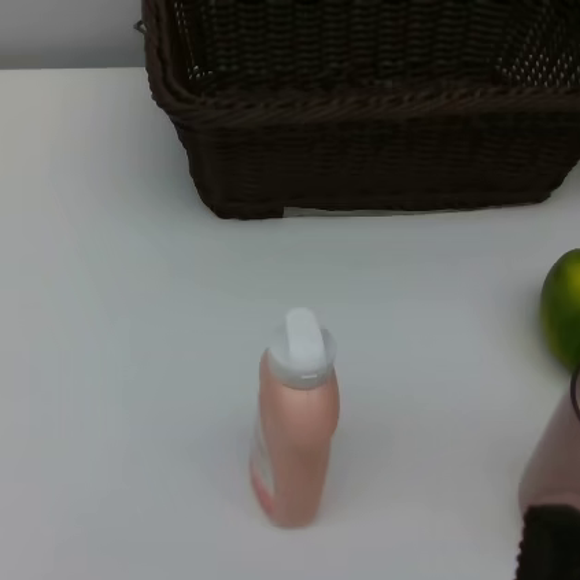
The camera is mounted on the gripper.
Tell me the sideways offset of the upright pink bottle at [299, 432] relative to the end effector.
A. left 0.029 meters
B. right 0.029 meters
B.
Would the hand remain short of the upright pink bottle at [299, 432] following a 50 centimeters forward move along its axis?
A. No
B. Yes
A.
